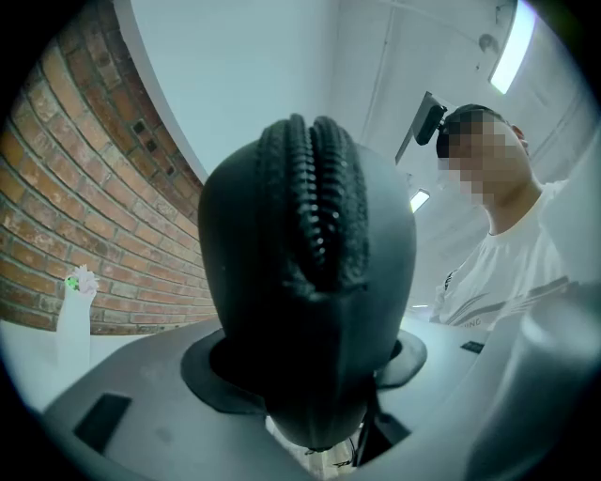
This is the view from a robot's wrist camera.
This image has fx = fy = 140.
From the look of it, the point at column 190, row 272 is 620 millimeters from the camera.
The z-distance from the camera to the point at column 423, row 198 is 1590 millimeters.
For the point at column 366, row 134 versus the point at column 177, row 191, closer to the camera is the point at column 177, row 191.
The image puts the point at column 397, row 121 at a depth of 1209 millimeters.
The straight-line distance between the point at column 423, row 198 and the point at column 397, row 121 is 1066 millimeters.
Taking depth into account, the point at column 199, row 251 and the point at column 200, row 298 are 329 millimeters apart.
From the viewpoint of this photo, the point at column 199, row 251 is 652 millimeters away.
